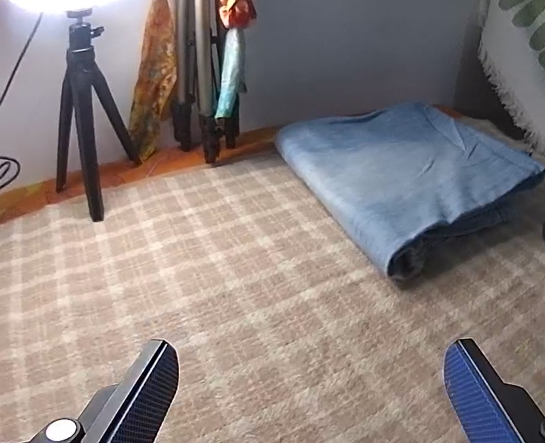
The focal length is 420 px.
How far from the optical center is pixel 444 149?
43.0 centimetres

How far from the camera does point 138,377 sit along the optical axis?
91 mm

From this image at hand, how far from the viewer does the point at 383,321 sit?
0.911ft

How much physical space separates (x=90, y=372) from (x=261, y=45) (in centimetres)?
43.1

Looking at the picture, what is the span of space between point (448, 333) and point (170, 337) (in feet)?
0.630

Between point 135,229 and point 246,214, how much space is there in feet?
0.344

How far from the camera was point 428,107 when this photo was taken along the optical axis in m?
0.512

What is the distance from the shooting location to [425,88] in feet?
2.151

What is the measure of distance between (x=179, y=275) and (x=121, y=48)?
0.271m

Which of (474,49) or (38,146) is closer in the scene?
(38,146)

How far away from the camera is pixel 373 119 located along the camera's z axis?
49.3 cm

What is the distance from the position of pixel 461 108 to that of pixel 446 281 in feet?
1.649

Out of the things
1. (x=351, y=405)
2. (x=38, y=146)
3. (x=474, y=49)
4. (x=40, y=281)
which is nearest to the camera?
(x=351, y=405)

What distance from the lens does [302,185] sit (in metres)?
0.432

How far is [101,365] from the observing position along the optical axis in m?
0.243

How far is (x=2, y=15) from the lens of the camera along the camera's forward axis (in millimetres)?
318

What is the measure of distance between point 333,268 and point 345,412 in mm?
130

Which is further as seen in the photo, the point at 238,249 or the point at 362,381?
the point at 238,249

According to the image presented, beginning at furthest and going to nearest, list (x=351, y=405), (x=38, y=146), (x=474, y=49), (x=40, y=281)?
(x=474, y=49), (x=38, y=146), (x=40, y=281), (x=351, y=405)

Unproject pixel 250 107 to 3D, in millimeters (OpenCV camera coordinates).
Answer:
(-32, -154, 548)

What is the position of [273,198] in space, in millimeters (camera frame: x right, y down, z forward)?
(1, -23, 412)

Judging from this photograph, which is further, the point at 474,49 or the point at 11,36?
the point at 474,49

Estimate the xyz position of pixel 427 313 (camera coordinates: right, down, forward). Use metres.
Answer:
(0.113, 0.067, 0.282)
